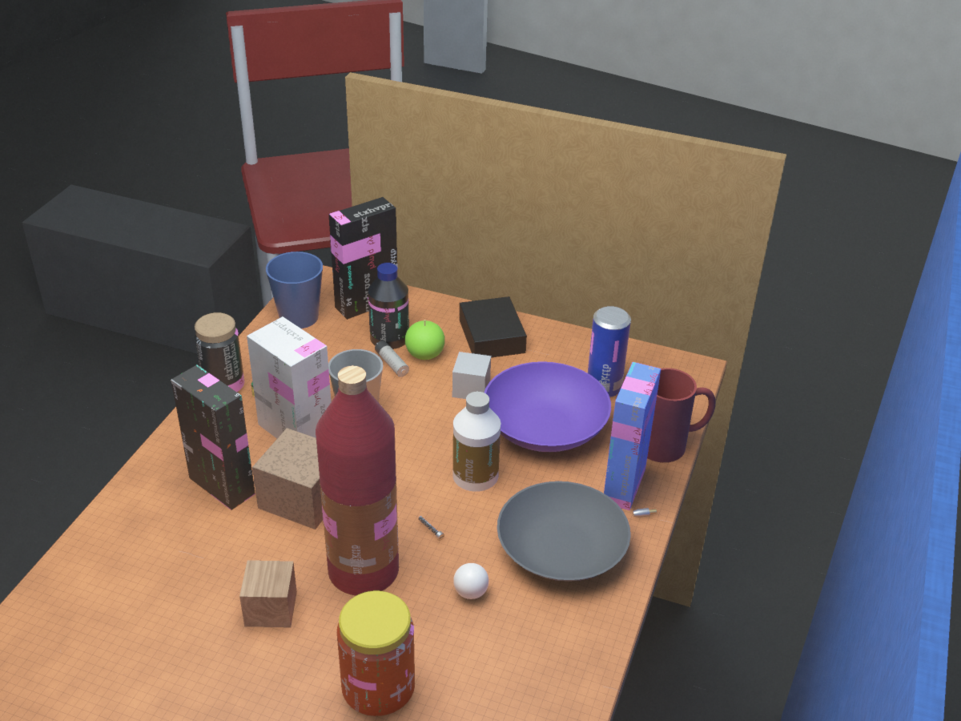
**Which is farther out, point (735,344) or the bottle @ (388,308)?
A: the bottle @ (388,308) B: point (735,344)**
B

**Could you estimate how far the jar @ (376,653) is from the camera?
A: 3.9 feet B: 1.8 feet C: 0.9 feet**
A

**does the plug @ (643,512) sit further than 7 feet away from the lens
A: Yes B: No**
B

**How far from the camera would you say the box @ (288,378) is?
A: 4.9 feet B: 6.9 feet**
A

**In terms of depth, which comes first from the camera: point (403,515) or point (818,422)?
A: point (403,515) B: point (818,422)**
A

**Point (618,518) vs point (389,646): is the first one farther from the camera?
A: No B: Yes**
B

**Estimate how far from the lens point (369,557) is.
A: 2.2 feet B: 4.5 feet**
B

**Estimate the distance between the camera and point (408,168).
A: 3.8 feet B: 6.7 feet**
B

